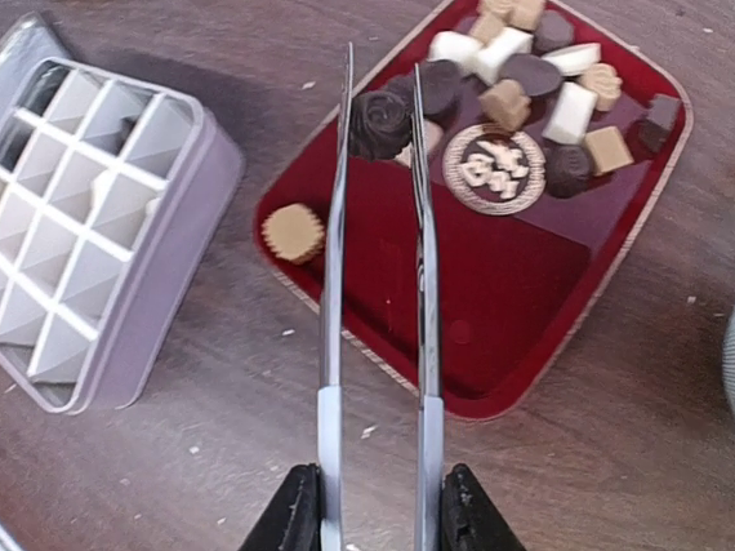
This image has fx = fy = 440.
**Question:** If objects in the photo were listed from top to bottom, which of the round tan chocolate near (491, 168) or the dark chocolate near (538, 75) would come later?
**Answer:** the round tan chocolate

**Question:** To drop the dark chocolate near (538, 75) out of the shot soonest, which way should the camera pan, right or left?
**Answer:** left

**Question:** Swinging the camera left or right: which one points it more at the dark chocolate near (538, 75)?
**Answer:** right

